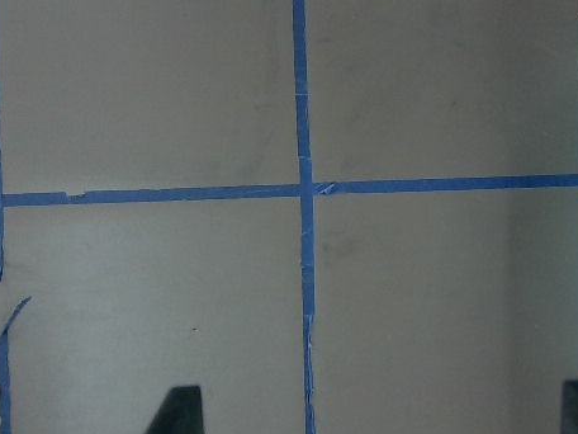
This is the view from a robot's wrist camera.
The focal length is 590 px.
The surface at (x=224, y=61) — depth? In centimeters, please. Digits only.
47.2
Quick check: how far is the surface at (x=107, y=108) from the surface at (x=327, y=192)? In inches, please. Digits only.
7.4
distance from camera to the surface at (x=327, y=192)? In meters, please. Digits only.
0.478
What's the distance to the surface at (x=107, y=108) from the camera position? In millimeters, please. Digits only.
479
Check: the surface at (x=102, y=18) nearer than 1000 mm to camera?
Yep.
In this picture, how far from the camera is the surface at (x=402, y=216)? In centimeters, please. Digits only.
47.8
